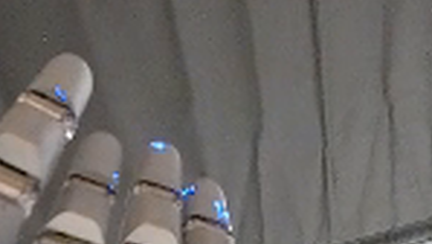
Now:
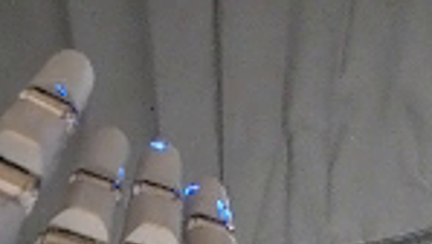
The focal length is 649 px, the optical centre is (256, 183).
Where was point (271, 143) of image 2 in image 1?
[372, 112]
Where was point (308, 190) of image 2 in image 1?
[412, 155]
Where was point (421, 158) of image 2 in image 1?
out of view
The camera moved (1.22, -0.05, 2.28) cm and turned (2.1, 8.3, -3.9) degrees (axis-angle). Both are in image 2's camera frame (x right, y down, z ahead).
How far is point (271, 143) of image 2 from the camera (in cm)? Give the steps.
Same point in image 1: (372, 112)
Lens distortion: small, but non-square pixels can throw off triangulation
Depth by eye: about 85.0 cm
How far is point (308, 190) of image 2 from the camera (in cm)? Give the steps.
Same point in image 1: (412, 155)
Lens distortion: small
Corrected for the turn = (412, 155) rotated by (-2.1, -8.3, 3.9) degrees = (316, 186)
Shift in x = 316 - 308 = 8 px, too small to triangulate
Depth by eye: about 90.2 cm
